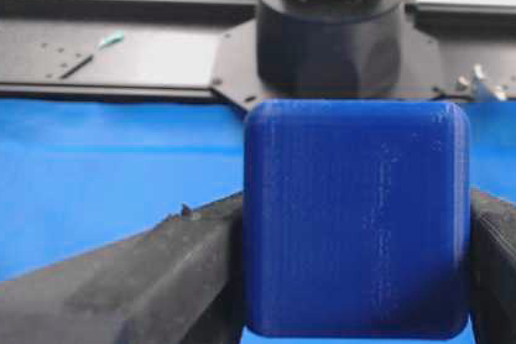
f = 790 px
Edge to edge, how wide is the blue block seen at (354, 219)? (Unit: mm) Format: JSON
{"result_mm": 39}

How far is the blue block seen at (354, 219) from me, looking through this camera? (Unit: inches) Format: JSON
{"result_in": 5.3}

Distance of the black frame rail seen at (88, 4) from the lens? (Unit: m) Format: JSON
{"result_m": 0.780}

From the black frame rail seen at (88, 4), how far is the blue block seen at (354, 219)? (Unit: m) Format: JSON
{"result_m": 0.717}

